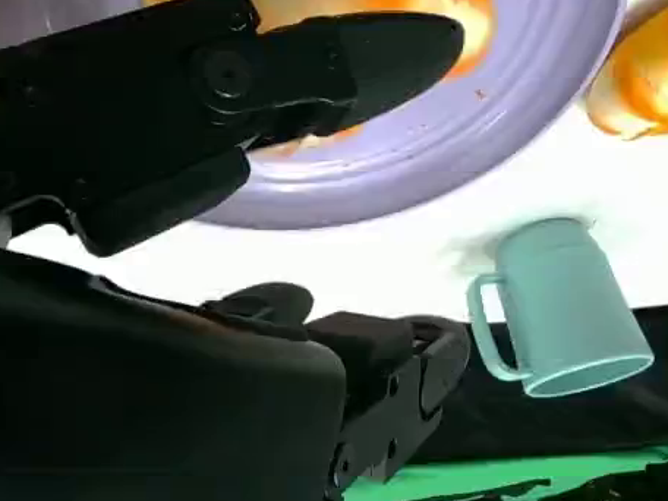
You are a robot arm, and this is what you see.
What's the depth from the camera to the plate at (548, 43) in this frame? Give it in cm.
Roughly 20.6 centimeters from the viewpoint.

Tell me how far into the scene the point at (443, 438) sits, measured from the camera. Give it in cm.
Roughly 75.4 centimeters.

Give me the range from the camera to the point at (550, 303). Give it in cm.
About 33.6 centimeters.

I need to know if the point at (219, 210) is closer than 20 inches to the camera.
yes

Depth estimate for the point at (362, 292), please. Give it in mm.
Its depth is about 411 millimeters.

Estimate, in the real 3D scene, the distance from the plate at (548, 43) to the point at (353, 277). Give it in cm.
Around 21.5 centimeters.

